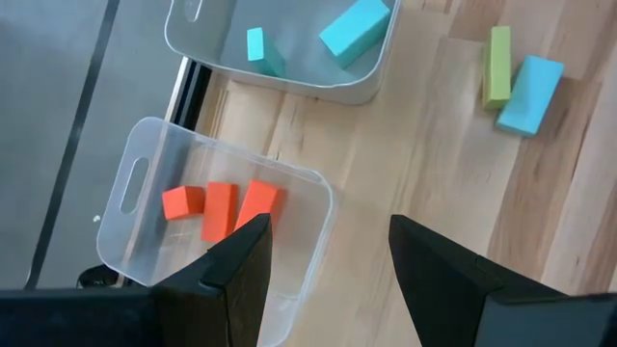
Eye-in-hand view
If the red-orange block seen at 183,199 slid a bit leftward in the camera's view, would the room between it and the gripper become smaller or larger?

larger

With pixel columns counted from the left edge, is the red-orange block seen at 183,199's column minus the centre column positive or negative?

negative

